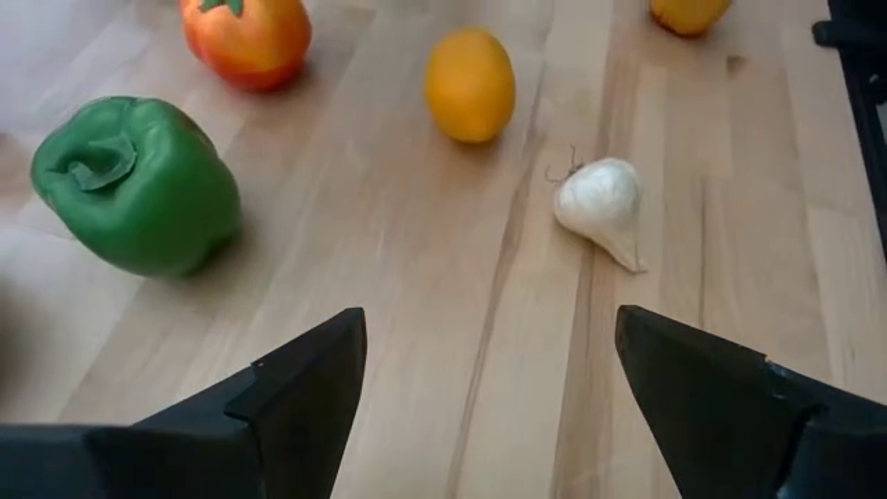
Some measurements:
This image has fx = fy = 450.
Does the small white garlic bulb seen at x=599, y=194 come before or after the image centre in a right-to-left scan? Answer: before
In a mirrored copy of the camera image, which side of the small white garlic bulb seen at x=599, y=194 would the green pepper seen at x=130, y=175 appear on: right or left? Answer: right
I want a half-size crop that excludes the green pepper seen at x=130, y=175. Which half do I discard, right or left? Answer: left
